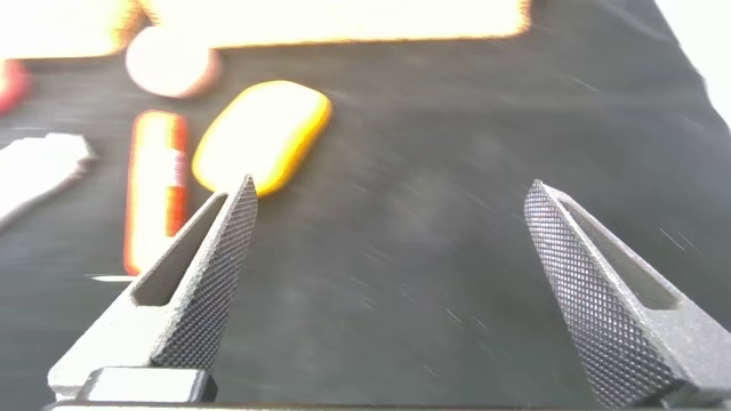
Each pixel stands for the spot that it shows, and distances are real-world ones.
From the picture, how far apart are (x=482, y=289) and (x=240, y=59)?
35.2cm

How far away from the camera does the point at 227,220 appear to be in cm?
11.0

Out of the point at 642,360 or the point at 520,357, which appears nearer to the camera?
the point at 642,360

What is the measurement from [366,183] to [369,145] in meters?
0.04

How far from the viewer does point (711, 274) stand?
234mm

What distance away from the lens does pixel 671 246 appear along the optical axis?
0.805 feet

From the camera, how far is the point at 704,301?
0.23 m

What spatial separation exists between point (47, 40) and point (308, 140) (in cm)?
35.9

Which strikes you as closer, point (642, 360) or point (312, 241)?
point (642, 360)

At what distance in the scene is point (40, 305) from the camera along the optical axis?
29.4 centimetres

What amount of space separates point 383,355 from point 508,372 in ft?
0.26

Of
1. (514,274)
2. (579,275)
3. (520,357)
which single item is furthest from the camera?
(514,274)

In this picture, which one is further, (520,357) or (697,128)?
(697,128)

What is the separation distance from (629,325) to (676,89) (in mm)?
328

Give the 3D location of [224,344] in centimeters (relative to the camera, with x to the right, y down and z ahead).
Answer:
(-9.8, 9.5, 26.1)

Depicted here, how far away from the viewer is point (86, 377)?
0.227 ft

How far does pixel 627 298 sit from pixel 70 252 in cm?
38.9

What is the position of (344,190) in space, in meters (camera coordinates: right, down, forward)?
(-0.016, -0.016, 0.309)

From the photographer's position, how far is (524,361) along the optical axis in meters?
0.23

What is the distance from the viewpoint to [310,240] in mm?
291

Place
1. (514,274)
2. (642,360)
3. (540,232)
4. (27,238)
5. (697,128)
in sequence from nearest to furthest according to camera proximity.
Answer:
(642,360)
(540,232)
(514,274)
(697,128)
(27,238)

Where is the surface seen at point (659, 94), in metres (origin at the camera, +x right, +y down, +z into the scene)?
(0.245, -0.095, 0.304)

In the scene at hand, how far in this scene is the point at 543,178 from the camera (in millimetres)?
284
